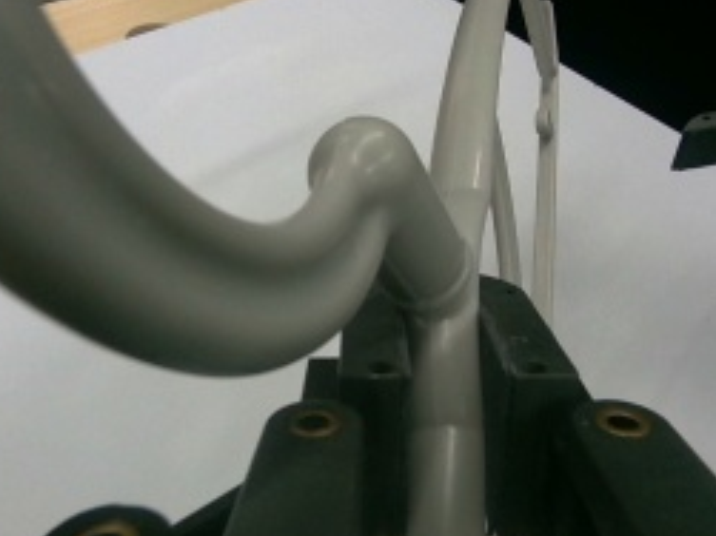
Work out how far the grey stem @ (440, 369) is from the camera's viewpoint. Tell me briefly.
About 89 millimetres from the camera.
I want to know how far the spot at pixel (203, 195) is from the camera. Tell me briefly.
Looks like 366 millimetres.
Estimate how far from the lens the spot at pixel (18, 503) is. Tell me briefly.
Roughly 239 millimetres.
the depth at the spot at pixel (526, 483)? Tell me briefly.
77 millimetres or so.
